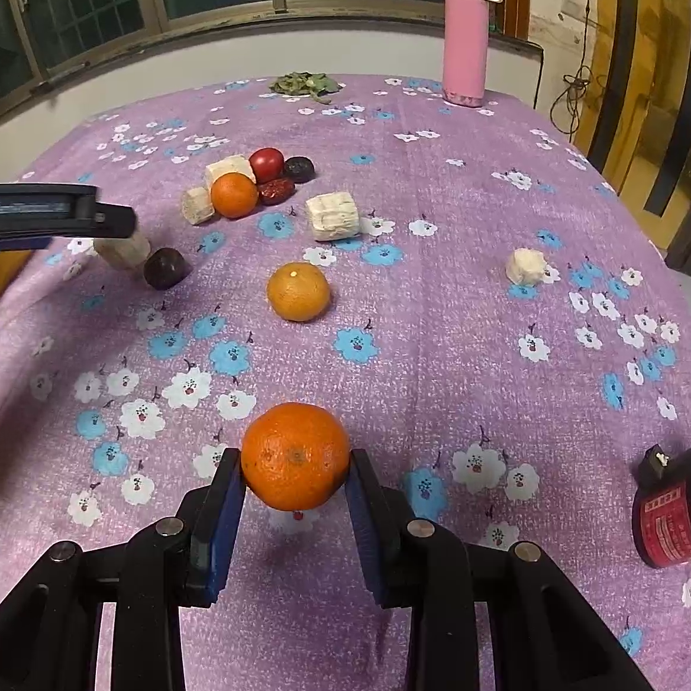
Would a robot that picked up the red fruit seen at (x=273, y=192) and carried it to the orange seen at (x=296, y=449) need to move it farther from the camera or closer to the camera?
A. farther
B. closer
B
In the wrist camera image, which vertical direction is the orange seen at (x=296, y=449) from the red fruit seen at (x=273, y=192)? Choose down or up.
A. down
B. up
A
With fingers that open to 7 cm, is the orange seen at (x=296, y=449) too wide for the gripper to close around it?
A. Yes
B. No
B
